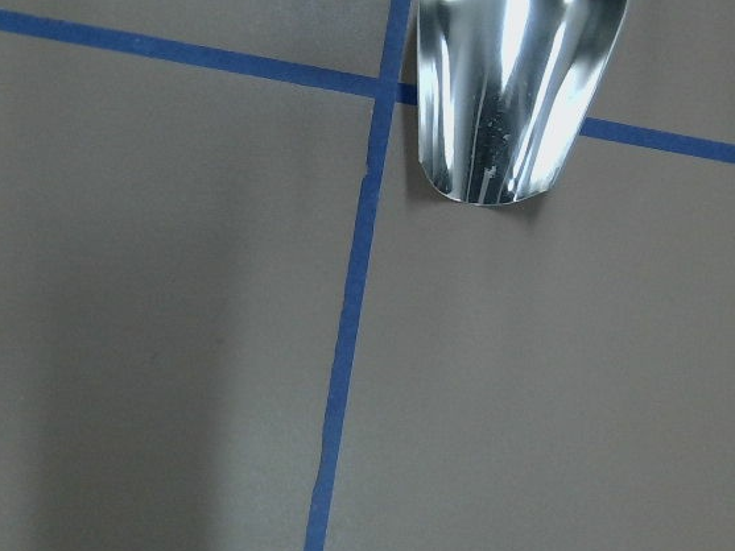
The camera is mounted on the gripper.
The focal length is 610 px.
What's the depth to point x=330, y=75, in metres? 0.305 metres.
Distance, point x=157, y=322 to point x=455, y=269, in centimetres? 15.2 centimetres.
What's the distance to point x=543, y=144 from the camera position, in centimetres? 28.7 centimetres.
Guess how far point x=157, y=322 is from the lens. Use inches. 11.9 inches.
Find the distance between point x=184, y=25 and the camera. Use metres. 0.298 metres.
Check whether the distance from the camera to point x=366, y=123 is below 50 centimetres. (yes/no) Yes.
